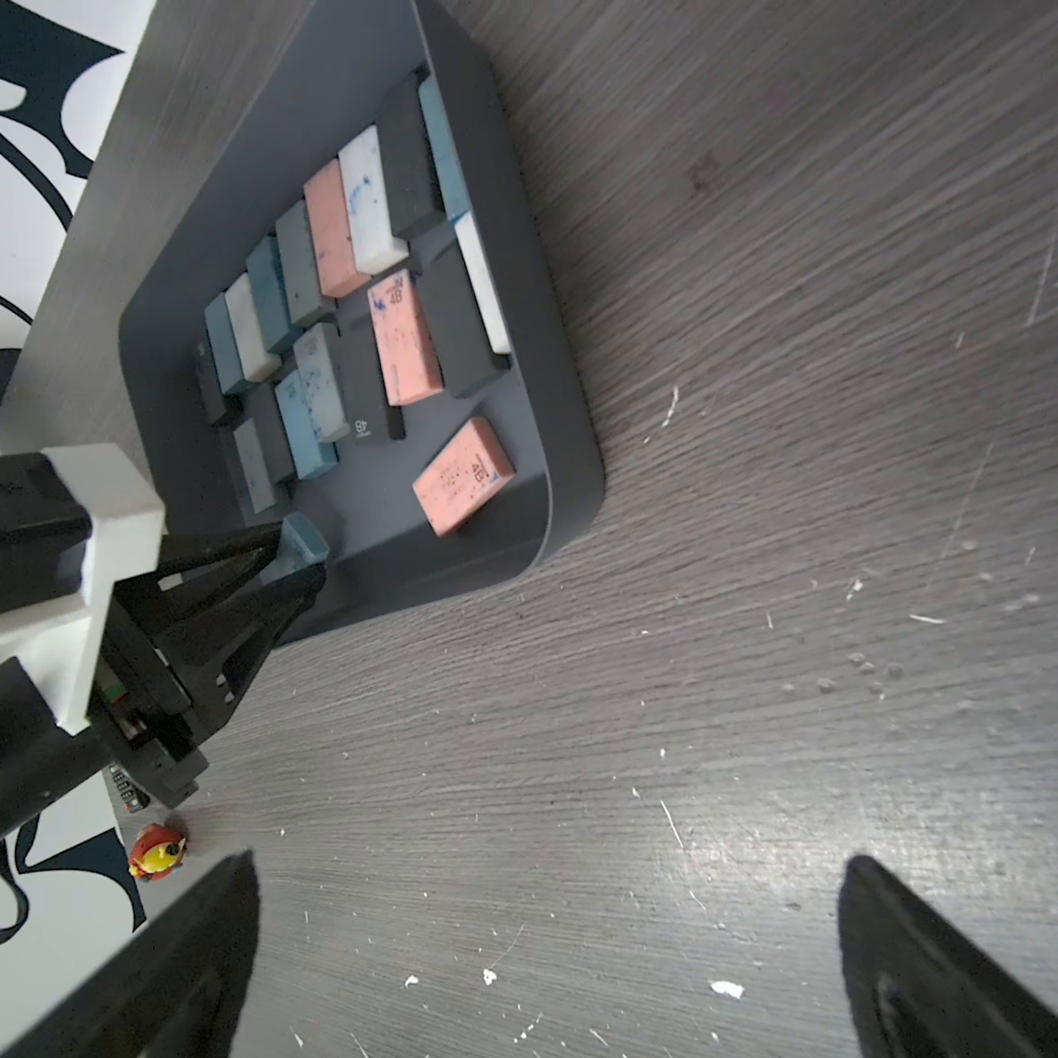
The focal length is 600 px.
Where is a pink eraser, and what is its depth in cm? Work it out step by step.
Position in the image: (472, 471)
Opposite edges: (440, 453), (484, 503)
Size in the image = √((484 - 440)² + (503 - 453)²) = 67 px
Actual size ≈ 2.7 cm
Distance = focal length × actual size / size in the image = 600 × 2.7 / 67 = 24.2 cm
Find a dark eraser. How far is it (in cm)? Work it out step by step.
Position in the image: (466, 355)
Opposite edges: (430, 265), (481, 387)
Size in the image = √((481 - 430)² + (387 - 265)²) = 132 px
Actual size ≈ 4.8 cm
Distance = focal length × actual size / size in the image = 600 × 4.8 / 132 = 21.8 cm
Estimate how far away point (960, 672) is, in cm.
15.6
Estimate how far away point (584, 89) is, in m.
0.191
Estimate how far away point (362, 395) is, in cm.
26.4
